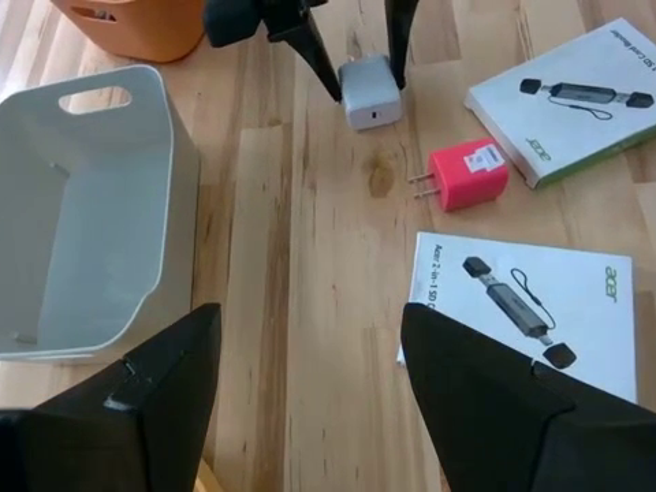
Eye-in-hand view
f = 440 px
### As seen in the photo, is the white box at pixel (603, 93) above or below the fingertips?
Above.

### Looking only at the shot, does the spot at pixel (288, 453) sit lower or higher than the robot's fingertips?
Lower.

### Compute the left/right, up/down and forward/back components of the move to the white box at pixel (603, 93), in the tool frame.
0.205 m to the right, 0.054 m up and 0.215 m forward.

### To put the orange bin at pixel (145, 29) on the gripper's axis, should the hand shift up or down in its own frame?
Up.

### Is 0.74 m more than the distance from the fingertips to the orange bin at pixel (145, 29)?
Yes.

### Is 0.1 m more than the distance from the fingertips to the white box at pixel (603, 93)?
No.

